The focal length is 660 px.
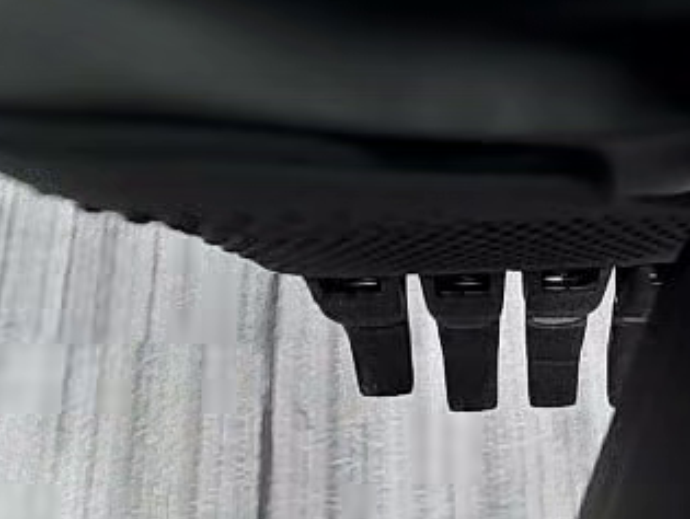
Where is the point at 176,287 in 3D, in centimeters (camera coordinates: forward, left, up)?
(69.1, 15.3, -3.0)

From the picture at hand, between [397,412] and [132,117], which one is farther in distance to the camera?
[397,412]

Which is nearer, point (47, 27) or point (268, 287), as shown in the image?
point (47, 27)

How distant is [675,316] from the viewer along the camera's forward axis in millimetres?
59

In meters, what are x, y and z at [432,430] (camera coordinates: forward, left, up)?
(0.607, -0.079, -0.159)

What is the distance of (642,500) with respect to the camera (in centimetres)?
6.1

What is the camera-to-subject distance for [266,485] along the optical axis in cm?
60.0

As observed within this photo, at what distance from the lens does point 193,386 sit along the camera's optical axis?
0.65 meters

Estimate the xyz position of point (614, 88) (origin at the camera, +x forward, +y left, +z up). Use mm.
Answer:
(50, -21, 14)

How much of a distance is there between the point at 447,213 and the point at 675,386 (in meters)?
0.03

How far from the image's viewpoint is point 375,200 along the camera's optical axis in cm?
6.9

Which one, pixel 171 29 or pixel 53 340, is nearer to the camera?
pixel 171 29

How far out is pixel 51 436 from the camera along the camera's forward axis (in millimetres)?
641

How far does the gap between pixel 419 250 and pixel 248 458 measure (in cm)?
56.3

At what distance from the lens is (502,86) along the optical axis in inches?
2.14

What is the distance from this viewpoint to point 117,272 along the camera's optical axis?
70.7 cm

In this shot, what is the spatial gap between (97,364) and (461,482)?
1.127 ft

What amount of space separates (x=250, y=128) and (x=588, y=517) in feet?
0.19

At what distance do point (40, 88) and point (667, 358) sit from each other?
6.2cm

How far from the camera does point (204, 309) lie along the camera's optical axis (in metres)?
0.68

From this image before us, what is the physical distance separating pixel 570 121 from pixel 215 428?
608 millimetres
